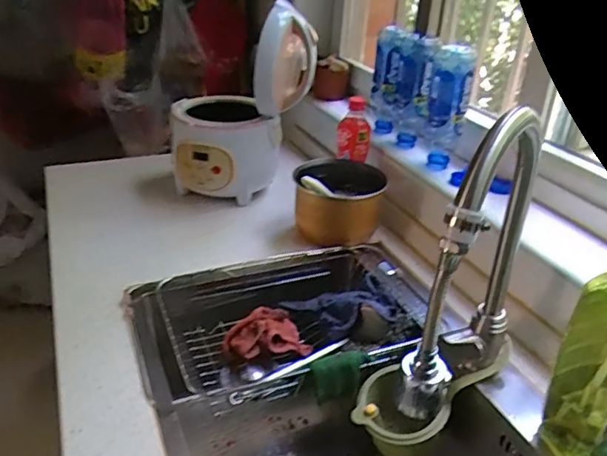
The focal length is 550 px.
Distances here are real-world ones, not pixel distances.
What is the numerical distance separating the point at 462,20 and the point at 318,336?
0.669 meters

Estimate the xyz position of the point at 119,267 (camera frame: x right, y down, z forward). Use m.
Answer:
(-0.317, 0.068, 0.947)

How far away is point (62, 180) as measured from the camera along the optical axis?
3.546ft

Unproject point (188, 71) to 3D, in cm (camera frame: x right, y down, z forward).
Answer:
(-25.9, -35.3, 123.8)

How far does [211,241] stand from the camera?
3.262 feet

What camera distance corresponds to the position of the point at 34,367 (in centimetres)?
157.2

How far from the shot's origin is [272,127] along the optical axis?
989mm

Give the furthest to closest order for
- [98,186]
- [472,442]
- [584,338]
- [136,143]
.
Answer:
[136,143] → [98,186] → [472,442] → [584,338]

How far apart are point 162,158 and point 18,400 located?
0.884 m

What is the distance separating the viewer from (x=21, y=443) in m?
1.493

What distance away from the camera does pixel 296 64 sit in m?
0.964

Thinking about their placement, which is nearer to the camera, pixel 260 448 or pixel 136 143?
pixel 260 448

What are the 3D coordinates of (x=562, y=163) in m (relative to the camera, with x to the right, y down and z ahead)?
(0.401, -0.099, 0.850)

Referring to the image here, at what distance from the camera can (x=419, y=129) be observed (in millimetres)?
978

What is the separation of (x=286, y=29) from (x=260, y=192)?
1.015ft

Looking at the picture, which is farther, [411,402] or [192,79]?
[192,79]

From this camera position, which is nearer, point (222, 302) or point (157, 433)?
point (157, 433)

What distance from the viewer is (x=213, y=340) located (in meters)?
0.806

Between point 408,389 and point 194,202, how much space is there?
627 millimetres

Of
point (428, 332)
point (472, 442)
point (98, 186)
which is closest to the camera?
point (428, 332)

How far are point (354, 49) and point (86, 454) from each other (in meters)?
1.060

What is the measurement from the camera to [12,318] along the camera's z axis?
1724 mm

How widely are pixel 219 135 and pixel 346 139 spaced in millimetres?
223
